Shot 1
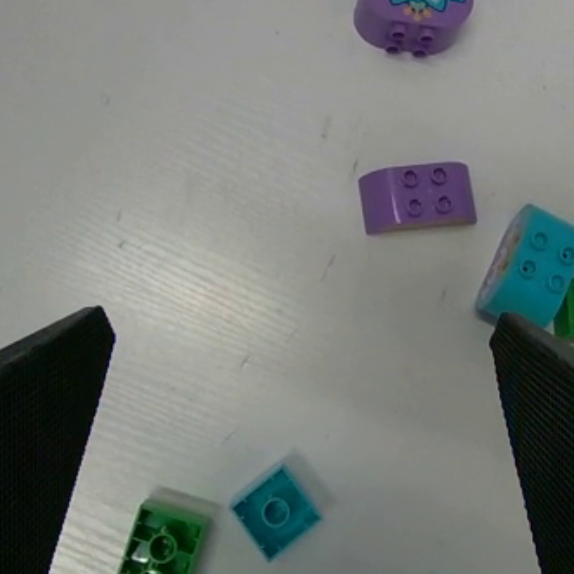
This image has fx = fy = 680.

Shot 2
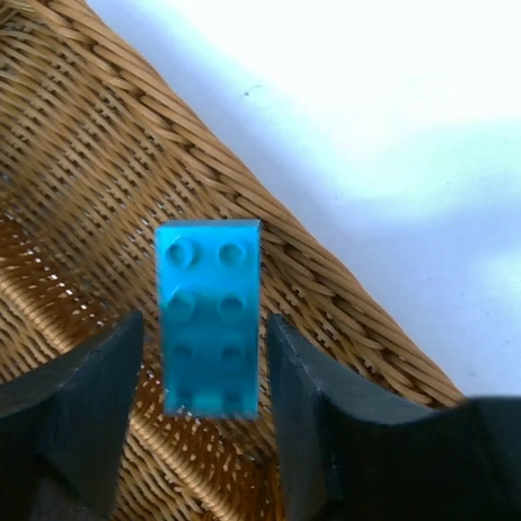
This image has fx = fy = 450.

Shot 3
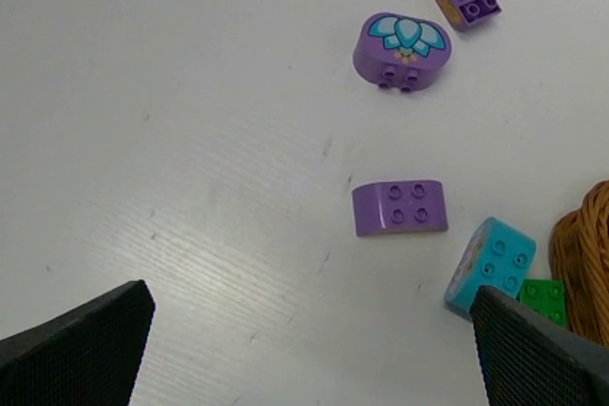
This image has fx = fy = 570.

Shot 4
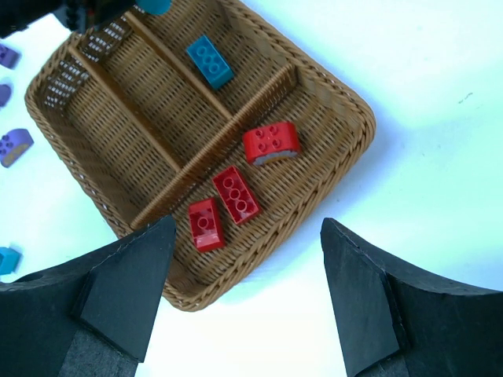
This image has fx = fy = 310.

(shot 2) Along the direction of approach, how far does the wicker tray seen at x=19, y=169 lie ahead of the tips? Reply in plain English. About 104 mm.
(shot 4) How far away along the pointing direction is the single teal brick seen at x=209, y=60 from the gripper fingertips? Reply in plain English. Roughly 297 mm ahead of the tips.
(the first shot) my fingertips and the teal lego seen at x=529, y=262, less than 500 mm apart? yes
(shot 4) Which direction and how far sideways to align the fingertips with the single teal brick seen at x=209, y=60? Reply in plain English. About 59 mm left.
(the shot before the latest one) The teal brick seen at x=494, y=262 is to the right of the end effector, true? yes
